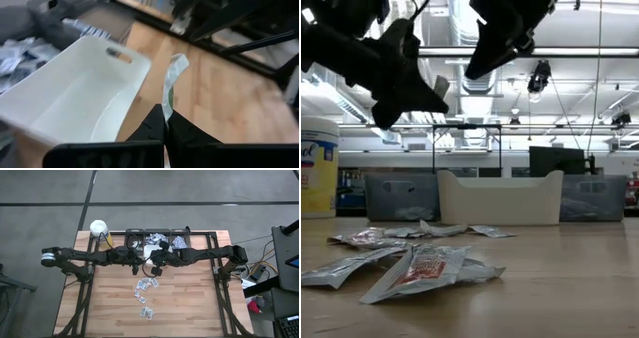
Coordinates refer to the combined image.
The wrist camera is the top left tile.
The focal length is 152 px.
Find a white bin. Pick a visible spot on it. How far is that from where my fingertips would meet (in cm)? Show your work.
Where the fingertips would meet: at (164, 111), depth ≈ 11.0 cm
White bin: at (84, 88), depth ≈ 29.7 cm
Forward = object depth - fingertip depth = 29.7 - 11.0 = 18.7 cm
Right of the fingertips ≈ -14.0 cm
Down from the fingertips ≈ -1.2 cm
Total distance = √(forward² + right² + down²) = √(18.7² + (-14.0)² + (-1.2)²) = 23.4 cm
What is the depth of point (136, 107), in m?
0.310
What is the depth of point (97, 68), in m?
0.330
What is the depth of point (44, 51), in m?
0.295
